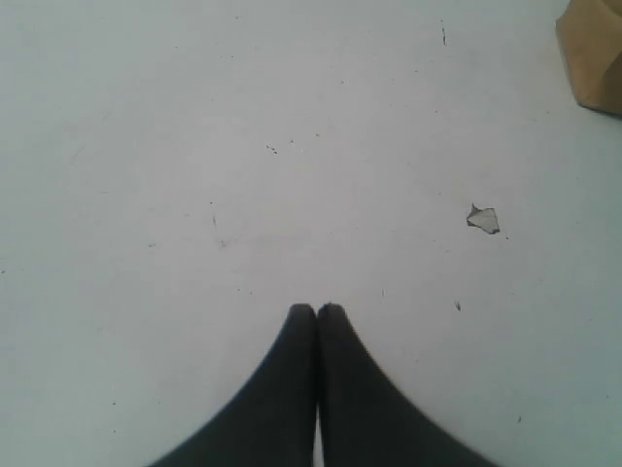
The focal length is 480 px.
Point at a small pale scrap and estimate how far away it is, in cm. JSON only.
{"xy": [482, 219], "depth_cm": 29.6}
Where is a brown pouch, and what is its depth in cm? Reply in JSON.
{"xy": [590, 24], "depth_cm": 38.6}
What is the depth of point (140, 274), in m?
0.233
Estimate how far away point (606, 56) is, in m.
0.359
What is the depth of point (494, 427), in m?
0.214
